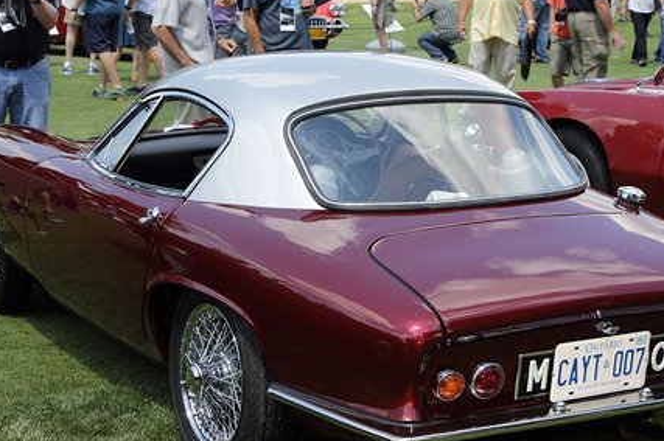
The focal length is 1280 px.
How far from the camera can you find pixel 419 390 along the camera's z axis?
3.54m

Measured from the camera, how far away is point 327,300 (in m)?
3.74

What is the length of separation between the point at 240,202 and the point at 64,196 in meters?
1.23

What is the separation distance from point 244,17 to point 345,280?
5589mm

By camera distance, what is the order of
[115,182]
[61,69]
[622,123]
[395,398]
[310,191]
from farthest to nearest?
[61,69] → [622,123] → [115,182] → [310,191] → [395,398]

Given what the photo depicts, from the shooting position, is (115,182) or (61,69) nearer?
(115,182)

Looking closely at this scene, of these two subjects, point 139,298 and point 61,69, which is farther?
point 61,69

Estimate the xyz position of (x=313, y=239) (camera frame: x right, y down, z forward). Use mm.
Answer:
(-59, 62, 4049)

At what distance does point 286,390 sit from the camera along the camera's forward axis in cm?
385

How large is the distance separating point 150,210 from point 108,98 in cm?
1026

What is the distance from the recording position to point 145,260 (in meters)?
4.60

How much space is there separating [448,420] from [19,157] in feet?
9.98

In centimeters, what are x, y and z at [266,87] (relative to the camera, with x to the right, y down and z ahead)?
(-24, -50, 479)

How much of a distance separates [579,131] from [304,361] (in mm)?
4245

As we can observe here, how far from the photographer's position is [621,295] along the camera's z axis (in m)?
3.78

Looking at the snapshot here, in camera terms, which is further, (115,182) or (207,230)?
(115,182)

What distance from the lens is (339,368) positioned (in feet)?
12.1

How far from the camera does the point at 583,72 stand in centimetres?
1231

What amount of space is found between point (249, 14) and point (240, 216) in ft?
16.5

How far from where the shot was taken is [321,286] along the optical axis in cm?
380

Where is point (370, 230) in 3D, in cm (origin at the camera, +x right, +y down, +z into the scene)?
(12, 3, 410)

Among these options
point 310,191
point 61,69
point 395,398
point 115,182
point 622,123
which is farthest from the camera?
point 61,69

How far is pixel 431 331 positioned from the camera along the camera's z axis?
11.5 feet
